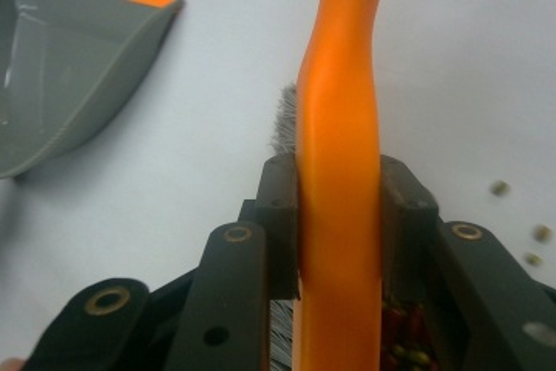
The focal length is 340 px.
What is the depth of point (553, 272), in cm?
11.0
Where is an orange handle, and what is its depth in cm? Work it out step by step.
Pixel: (339, 155)
Edges: (299, 184), (380, 186)
Span in the image = sqrt((380 - 299)^2 + (186 - 184)^2) = 81 px
Physical span ≈ 1.9 cm
Distance from the camera = focal length * physical span / span in the image = 340 * 1.9 / 81 = 8.0 cm
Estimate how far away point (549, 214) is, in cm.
11.3
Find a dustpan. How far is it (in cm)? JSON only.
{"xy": [56, 70], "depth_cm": 23.5}
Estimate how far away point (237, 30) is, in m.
0.179
